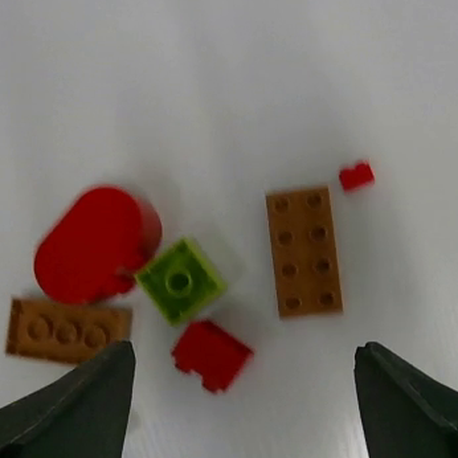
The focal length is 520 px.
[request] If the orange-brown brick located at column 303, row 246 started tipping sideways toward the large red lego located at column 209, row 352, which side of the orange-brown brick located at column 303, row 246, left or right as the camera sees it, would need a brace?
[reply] left
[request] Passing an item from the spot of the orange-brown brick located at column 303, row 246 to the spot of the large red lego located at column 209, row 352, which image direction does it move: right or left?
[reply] left
